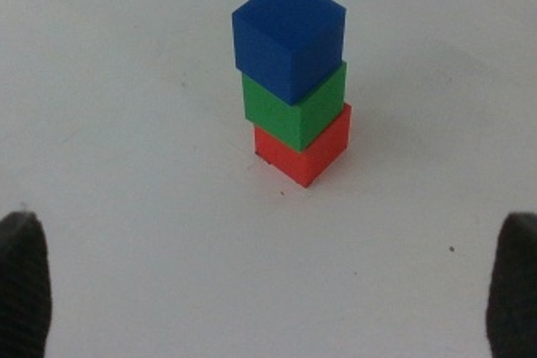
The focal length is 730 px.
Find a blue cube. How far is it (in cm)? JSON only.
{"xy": [287, 24], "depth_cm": 43.5}
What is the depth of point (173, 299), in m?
0.48
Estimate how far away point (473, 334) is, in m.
0.46
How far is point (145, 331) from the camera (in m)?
0.47
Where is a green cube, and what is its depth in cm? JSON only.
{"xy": [295, 123], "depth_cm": 47.4}
